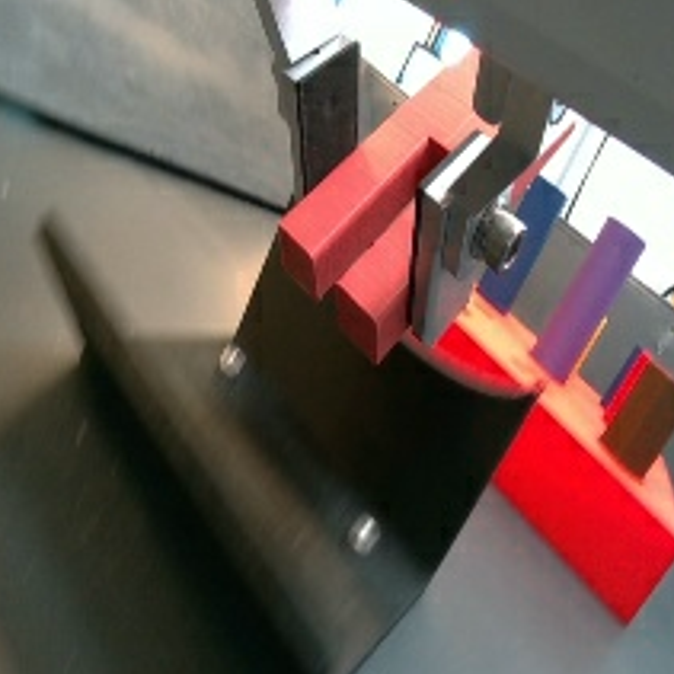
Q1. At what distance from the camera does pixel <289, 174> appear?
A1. 49.5 cm.

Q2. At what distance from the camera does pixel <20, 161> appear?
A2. 25.2 cm.

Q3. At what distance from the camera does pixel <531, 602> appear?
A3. 23.2 cm.

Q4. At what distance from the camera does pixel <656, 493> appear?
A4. 30.0 cm.

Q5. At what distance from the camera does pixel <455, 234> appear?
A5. 10.6 cm.

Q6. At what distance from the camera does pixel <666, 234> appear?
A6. 165.4 cm.

